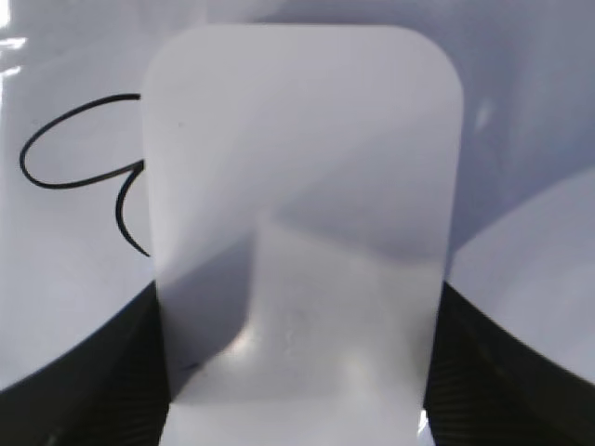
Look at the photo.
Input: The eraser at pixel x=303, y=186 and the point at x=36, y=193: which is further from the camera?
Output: My answer is the point at x=36, y=193.
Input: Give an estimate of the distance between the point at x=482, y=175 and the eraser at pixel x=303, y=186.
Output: About 0.066 metres apart.
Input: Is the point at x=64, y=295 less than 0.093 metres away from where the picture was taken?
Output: no
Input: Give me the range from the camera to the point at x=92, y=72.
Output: That's 0.120 metres.
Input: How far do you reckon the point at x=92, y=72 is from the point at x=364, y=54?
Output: ~0.074 metres
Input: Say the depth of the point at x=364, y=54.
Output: Roughly 0.089 metres.
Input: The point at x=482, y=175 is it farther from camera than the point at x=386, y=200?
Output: yes
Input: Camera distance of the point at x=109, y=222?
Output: I'd estimate 0.140 metres.
